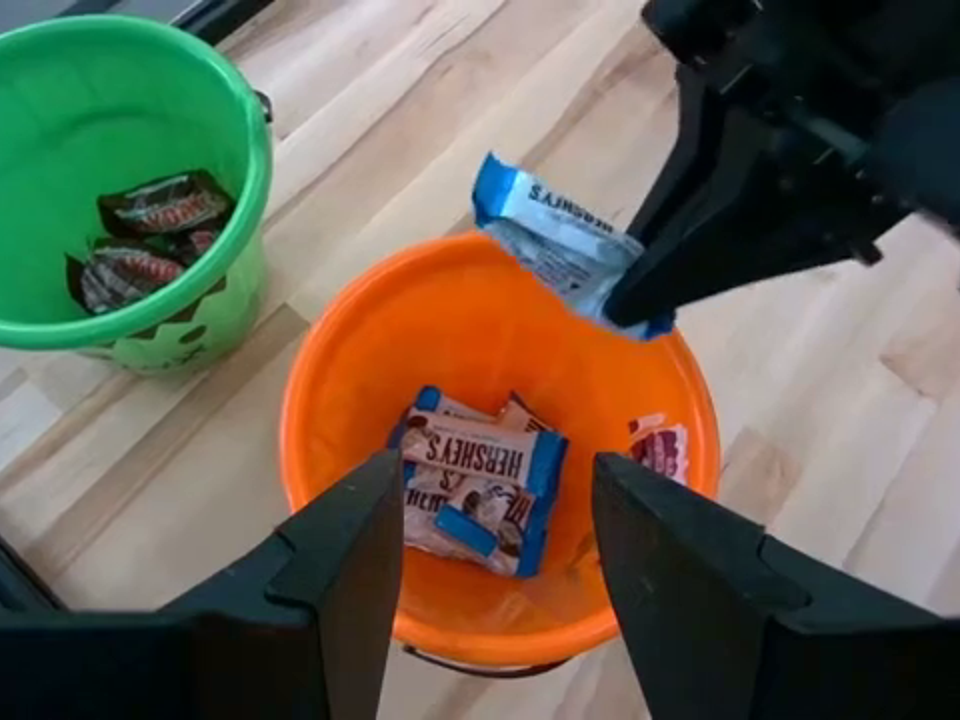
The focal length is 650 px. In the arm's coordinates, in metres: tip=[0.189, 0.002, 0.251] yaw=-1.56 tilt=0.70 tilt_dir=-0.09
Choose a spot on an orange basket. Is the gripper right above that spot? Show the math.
Orange basket: at (367, 371)
Where the gripper would land: (424, 562)
Offset right in the image ≈ -0.031 m
Offset up in the image ≈ 0.081 m
Image right, in the arm's axes = (cos(yaw), sin(yaw)) = (cos(-1.56), sin(-1.56)) = (0.011, -1.000)
Image up, in the arm's axes = (-sin(yaw), cos(yaw)) = (1.000, 0.011)
Move = offset right * image right + offset up * image up = -0.031 * (0.011, -1.000) + 0.081 * (1.000, 0.011) = (0.081, 0.032) m
Goal = tip + move = (0.189, 0.002) + (0.081, 0.032) = (0.270, 0.034) m
Length of the move = sqrt(0.081^2 + 0.032^2) = 0.087 m
Lined up (within 0.02 m)? 0.087 >= 0.02, so no
